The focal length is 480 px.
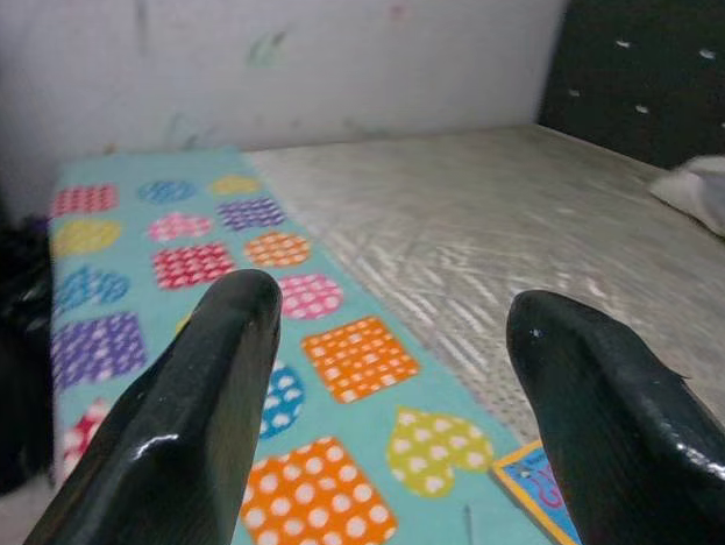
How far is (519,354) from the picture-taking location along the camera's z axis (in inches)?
3.91

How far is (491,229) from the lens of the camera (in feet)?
3.32

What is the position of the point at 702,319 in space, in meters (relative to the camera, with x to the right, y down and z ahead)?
(0.565, 0.078, 0.781)

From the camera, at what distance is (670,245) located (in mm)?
1016

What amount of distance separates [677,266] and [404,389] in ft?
2.24

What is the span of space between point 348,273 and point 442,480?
0.41 m

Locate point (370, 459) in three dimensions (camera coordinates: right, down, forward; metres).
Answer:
(0.009, 0.200, 0.507)

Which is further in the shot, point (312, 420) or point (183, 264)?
point (183, 264)

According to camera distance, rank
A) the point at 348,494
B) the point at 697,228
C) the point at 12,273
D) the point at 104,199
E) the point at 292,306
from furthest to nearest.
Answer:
the point at 697,228 → the point at 104,199 → the point at 12,273 → the point at 292,306 → the point at 348,494

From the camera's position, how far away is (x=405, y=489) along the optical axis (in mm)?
480

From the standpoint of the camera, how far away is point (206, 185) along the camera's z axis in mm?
1088

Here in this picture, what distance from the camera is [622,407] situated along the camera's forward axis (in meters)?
0.06

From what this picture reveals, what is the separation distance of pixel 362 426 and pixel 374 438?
2.0cm

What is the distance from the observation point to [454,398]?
590mm

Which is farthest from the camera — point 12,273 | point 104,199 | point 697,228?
point 697,228

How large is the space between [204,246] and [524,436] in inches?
24.24

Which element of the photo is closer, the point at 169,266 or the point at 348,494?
the point at 348,494

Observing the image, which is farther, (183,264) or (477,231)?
(477,231)

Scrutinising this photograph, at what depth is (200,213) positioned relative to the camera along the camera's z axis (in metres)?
0.97

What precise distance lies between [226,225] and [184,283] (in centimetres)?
20.7

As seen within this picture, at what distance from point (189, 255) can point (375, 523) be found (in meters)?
0.56

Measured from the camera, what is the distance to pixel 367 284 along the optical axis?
0.80 metres

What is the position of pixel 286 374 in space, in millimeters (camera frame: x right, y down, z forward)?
(-96, 130, 606)
